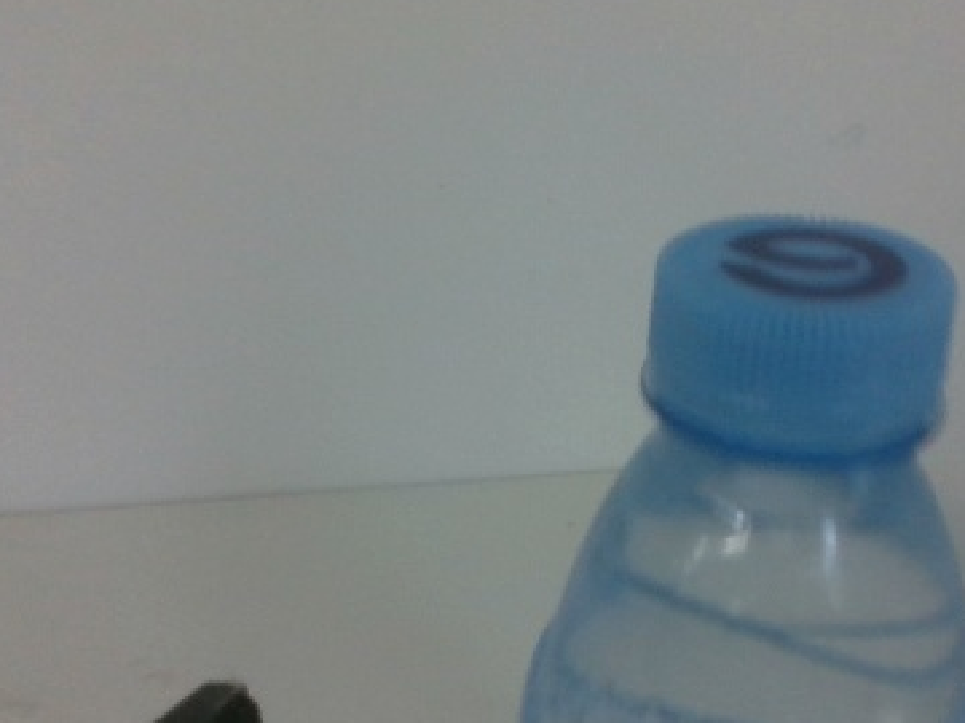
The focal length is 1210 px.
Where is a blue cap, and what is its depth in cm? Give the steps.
Position in the image: (802, 303)
Edges: (653, 320), (948, 355)
Size in the image = √((948 − 653)² + (355 − 320)²) = 297 px
Physical size ≈ 10.0 cm
Depth = focal length × physical size / size in the image = 1210 × 10.0 / 297 = 40.7 cm
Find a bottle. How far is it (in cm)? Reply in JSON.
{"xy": [778, 547], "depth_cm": 37.7}
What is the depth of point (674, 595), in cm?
35.2
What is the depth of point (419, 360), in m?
0.378
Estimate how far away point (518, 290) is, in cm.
37.1
